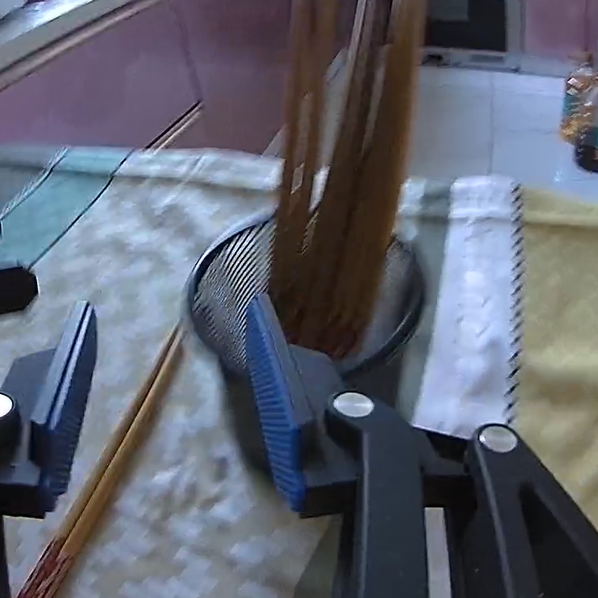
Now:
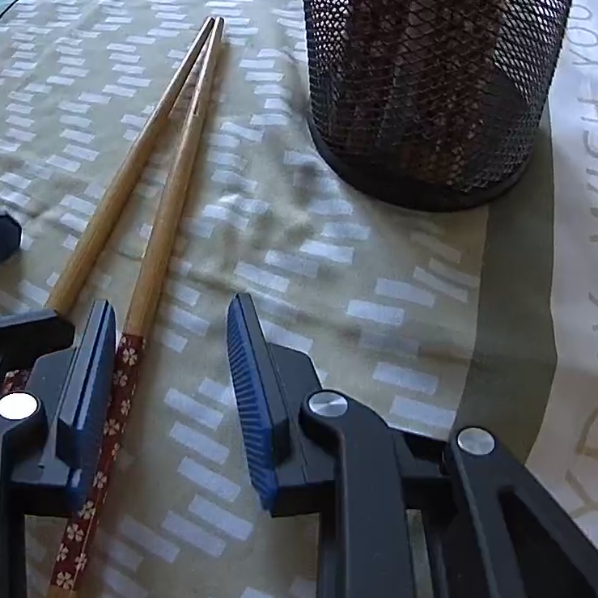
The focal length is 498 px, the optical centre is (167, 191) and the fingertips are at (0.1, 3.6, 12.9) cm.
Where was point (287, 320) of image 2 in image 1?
[197, 550]
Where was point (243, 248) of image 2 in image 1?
[176, 504]
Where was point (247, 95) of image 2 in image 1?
[193, 394]
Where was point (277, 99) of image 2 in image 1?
[212, 405]
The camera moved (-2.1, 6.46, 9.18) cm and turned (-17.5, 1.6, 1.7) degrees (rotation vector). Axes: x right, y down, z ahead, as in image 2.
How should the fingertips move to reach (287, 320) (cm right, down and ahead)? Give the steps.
In image 1: (197, 550)
Lens distortion: large, but it has little effect on this depth
With the camera's turn undone = (197, 550) rotated by (17.5, -1.6, -1.7) degrees = (187, 355)
Shift in x = 187 - 287 = -100 px
Pixels from centre = 187 - 167 = 20 px
Depth = (focal length * move right - pixels from centre * move ahead) / shift = (498 * (-2.1) - 20 * 9.18) / (-100) = (-1045.8 - 183.6) / (-100) = -1229.4 / (-100) = 12.3 cm
Right of the camera: about 3.1 cm
Down from the camera: about 3.3 cm
Offset = (right, down, depth) - fingertips = (3.1, 3.3, 12.3) - (0.1, 3.6, 12.9) = (3.0, -0.3, -0.6) cm
Between the fingers? maybe
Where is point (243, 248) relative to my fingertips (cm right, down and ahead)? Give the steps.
In image 1: (176, 504)
Lens distortion: large, but it has little effect on this depth
With the camera's turn undone = (176, 504) rotated by (17.5, -1.6, -1.7) degrees = (168, 321)
Shift in x = 168 - 243 = -75 px
Pixels from centre = 168 - 167 = 1 px
Depth = (focal length * move right - pixels from centre * move ahead) / shift = (498 * (-2.1) - 1 * 9.18) / (-75) = (-1045.8 - 9.18) / (-75) = -1054.98 / (-75) = 14.1 cm
Right of the camera = (x - centre x) * depth / focal length = (243 - 167) * 14.1 / 498 = 2.2 cm
Down from the camera = (y - centre y) * depth / focal length = (248 - 191) * 14.1 / 498 = 1.6 cm
Offset = (right, down, depth) - fingertips = (2.2, 1.6, 14.1) - (0.1, 3.6, 12.9) = (2.1, -2.0, 1.2) cm
Between the fingers? no
